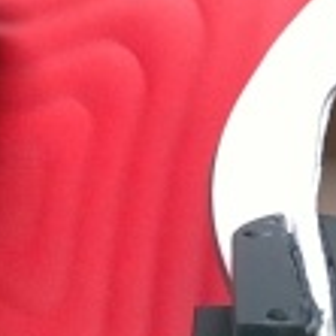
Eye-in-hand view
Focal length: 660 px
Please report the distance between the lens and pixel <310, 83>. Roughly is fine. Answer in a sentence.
From the lens, pixel <310, 83> is about 13 cm away.
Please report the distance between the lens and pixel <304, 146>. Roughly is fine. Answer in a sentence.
From the lens, pixel <304, 146> is about 12 cm away.
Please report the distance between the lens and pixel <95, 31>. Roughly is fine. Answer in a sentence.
From the lens, pixel <95, 31> is about 26 cm away.
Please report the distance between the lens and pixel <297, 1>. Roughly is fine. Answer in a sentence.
From the lens, pixel <297, 1> is about 21 cm away.
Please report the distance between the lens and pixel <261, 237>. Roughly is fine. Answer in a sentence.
From the lens, pixel <261, 237> is about 10 cm away.
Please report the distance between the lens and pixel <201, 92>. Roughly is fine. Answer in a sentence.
From the lens, pixel <201, 92> is about 23 cm away.
